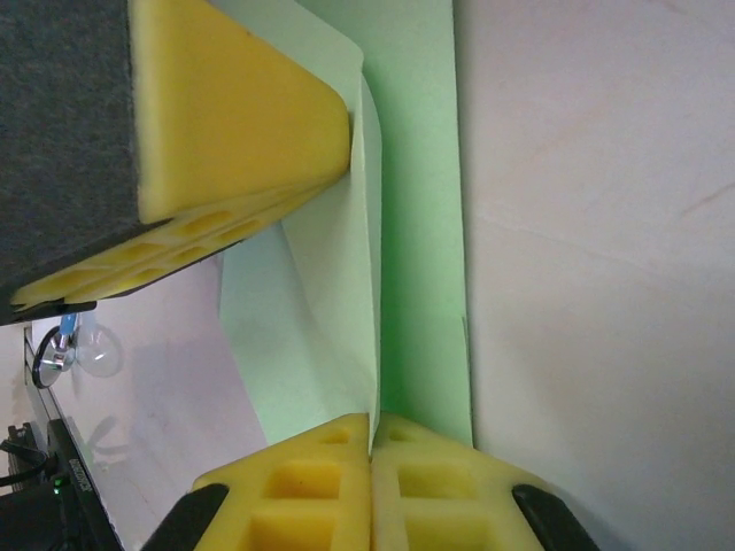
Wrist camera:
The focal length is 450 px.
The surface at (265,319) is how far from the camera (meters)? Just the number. 0.131
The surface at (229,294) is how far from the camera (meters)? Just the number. 0.147
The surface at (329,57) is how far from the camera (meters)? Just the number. 0.096
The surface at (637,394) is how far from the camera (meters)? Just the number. 0.062
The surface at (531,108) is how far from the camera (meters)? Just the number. 0.071
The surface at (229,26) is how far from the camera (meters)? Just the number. 0.066
